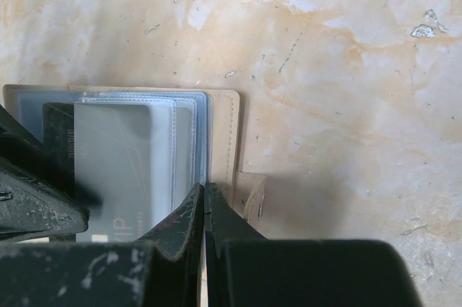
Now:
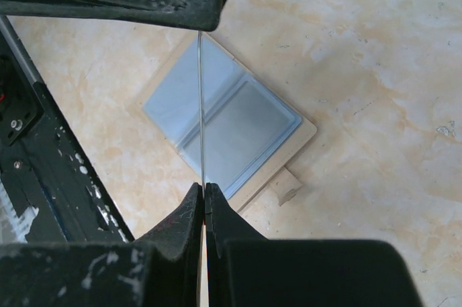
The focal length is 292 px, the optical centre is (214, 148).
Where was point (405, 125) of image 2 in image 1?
[361, 52]
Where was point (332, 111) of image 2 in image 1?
[248, 82]
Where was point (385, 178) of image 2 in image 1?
[369, 147]
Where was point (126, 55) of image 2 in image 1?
out of view
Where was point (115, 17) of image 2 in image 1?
moved
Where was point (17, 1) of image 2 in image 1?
moved
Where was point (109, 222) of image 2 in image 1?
out of view
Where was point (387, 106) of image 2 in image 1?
[320, 37]
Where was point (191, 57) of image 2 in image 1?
hidden
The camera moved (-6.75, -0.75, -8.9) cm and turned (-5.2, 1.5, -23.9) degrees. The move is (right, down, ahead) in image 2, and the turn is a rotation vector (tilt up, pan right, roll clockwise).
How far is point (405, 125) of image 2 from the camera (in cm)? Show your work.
Same point in image 1: (361, 52)
Lens distortion: small
With the camera's turn undone = (361, 52) rotated by (5.2, -1.5, 23.9) degrees = (387, 92)
Disparity in y = 92 - 125 = -33 px
Pixels from centre = 92 - 148 = -56 px
Depth = (focal length * move down - pixels from centre * move ahead) / disparity = (292 * (-0.75) - (-56) * (-8.9)) / (-33) = (-219 - 498.4) / (-33) = -717.4 / (-33) = 21.7 cm
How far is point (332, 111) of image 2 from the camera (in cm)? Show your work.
Same point in image 1: (248, 82)
Lens distortion: small
With the camera's turn undone = (248, 82) rotated by (5.2, -1.5, 23.9) degrees = (271, 73)
Disparity in x = 271 - 332 = -61 px
Pixels from centre = 271 - 214 = 57 px
Depth = (focal length * move right - pixels from centre * move ahead) / disparity = (292 * (-6.75) - 57 * (-8.9)) / (-61) = (-1971 - (-507.3)) / (-61) = -1463.7 / (-61) = 24.0 cm
